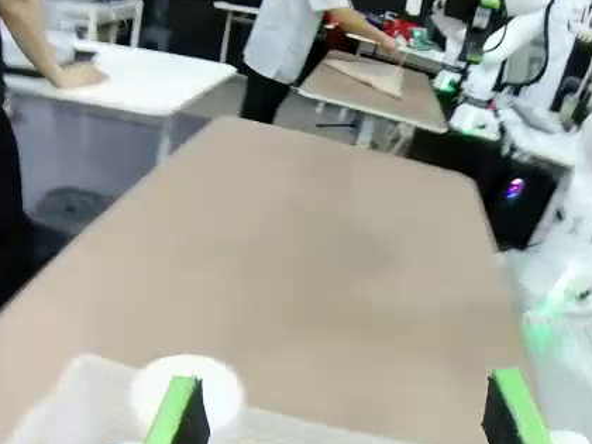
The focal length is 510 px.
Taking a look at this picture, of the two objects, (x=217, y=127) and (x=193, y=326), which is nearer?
(x=193, y=326)

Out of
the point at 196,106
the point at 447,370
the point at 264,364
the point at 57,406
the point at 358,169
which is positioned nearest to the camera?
the point at 57,406

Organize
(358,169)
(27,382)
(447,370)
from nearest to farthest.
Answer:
(27,382), (447,370), (358,169)

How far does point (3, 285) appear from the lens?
120.6 cm

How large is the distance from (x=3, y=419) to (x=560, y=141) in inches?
90.58

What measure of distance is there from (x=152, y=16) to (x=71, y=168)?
2646 millimetres

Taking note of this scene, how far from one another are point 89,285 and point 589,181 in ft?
2.85

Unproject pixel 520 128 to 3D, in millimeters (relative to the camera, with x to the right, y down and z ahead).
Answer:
(967, -414, 2046)

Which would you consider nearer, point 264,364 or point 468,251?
point 264,364

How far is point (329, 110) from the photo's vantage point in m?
4.35

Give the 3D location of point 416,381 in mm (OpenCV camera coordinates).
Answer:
(126, 169, 514)

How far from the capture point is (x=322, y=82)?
2.09 meters

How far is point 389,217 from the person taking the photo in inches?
33.14

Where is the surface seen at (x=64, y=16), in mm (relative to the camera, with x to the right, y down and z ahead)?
(-1829, -1596, 3489)

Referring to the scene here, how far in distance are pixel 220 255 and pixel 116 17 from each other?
3.72 metres

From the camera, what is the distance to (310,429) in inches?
13.56

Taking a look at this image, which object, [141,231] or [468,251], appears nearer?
[141,231]

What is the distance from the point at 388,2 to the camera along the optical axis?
4.68 metres

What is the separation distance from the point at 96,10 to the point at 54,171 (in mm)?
1449

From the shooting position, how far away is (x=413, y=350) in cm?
55.7

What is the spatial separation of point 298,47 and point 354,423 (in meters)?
1.86

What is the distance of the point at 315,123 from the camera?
403.0 cm

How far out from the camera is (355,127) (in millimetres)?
4041
